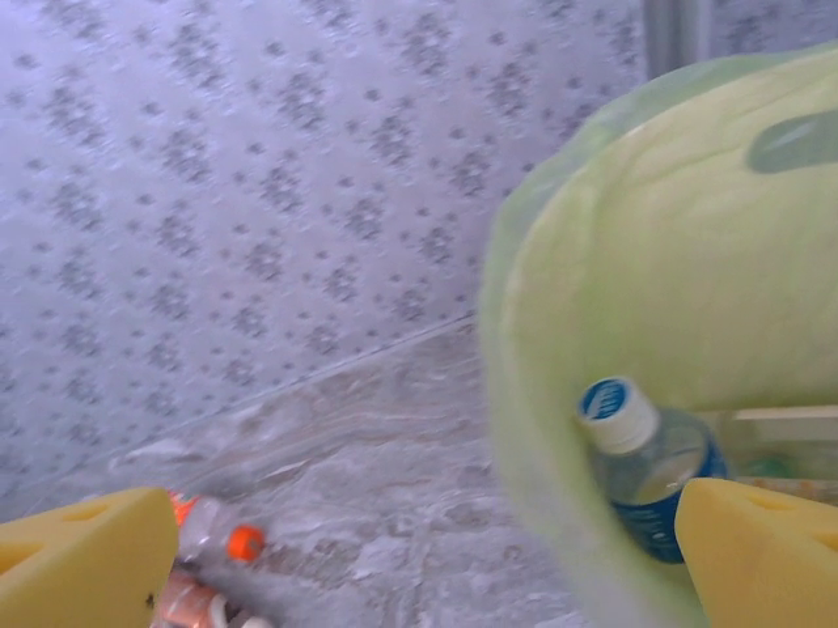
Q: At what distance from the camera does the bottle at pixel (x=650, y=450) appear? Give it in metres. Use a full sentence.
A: Relative to the camera, the bottle at pixel (x=650, y=450) sits at a depth of 0.232 m.
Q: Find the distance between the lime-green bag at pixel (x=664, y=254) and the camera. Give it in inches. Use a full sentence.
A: The lime-green bag at pixel (x=664, y=254) sits 10.5 in from the camera.
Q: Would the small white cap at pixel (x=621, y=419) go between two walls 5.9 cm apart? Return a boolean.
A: True
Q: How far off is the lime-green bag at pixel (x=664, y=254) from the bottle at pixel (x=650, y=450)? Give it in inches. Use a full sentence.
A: The segment joining the bottle at pixel (x=650, y=450) and the lime-green bag at pixel (x=664, y=254) has a length of 4.1 in.
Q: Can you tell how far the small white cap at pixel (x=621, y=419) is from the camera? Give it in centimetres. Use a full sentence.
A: The small white cap at pixel (x=621, y=419) has a depth from the camera of 22.8 cm.
